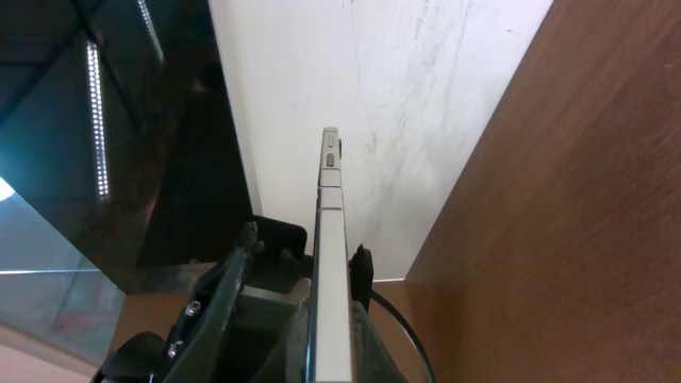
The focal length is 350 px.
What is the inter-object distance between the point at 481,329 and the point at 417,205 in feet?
0.83

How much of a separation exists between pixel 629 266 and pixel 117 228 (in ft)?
2.77

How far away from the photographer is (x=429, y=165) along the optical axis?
1.984 ft

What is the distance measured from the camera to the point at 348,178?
2.052ft

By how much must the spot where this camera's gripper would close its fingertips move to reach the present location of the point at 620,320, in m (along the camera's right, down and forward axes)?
(0.256, 0.083, 0.213)

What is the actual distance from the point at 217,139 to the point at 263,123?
3.28 inches

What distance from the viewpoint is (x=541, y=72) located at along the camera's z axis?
413mm

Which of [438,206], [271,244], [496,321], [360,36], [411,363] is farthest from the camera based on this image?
[411,363]

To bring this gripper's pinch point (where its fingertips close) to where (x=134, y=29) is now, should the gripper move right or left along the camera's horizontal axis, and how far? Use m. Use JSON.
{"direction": "left", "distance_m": 0.243}

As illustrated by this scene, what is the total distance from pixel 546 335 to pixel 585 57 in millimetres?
310

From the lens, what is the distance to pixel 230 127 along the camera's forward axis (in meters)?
0.52

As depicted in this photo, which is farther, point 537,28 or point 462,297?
point 462,297

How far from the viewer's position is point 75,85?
467 millimetres

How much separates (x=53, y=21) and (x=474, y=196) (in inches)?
24.60

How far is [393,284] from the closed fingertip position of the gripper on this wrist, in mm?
925

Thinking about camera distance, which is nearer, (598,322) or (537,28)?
(598,322)

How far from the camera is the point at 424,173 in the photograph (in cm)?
62.2

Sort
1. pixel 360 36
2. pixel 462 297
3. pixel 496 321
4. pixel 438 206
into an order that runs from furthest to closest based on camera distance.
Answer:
pixel 438 206 > pixel 462 297 > pixel 496 321 > pixel 360 36

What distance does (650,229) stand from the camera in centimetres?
28.2

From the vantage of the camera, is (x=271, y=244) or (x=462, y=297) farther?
(x=462, y=297)

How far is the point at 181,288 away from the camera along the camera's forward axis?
3.145ft

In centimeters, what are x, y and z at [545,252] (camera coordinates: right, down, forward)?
(24.6, 7.4, 40.6)

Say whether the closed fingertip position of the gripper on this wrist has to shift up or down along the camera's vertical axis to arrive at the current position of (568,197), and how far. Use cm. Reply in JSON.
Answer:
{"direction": "up", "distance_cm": 2.7}

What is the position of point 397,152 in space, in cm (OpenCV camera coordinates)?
(10.0, -6.3, 57.7)

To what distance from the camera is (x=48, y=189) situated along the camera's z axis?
63.0cm

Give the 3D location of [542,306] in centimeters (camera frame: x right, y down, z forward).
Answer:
(24.4, 13.9, 40.9)

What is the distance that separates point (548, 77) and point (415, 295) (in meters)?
0.61
